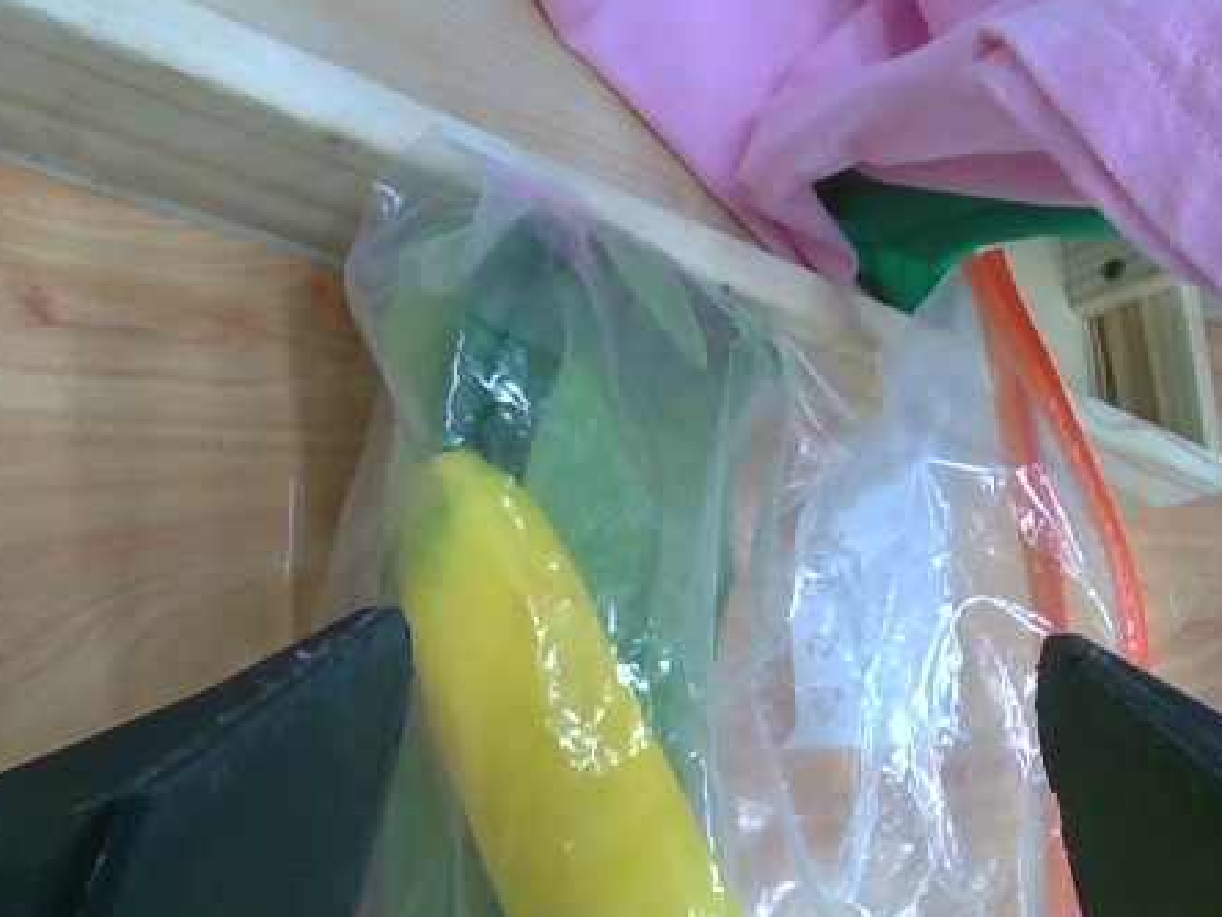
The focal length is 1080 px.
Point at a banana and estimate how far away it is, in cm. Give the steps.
Location: (584, 838)
Endpoints: (481, 863), (674, 774)
Size in the image = √((674 - 481)² + (863 - 774)²) = 213 px
Real size ≈ 3.4 cm
Depth = focal length × real size / size in the image = 1080 × 3.4 / 213 = 17.2 cm
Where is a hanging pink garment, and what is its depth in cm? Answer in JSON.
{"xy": [1149, 39], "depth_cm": 17.2}
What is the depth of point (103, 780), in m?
0.09
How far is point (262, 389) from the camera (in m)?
0.24
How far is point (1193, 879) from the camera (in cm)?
9.9
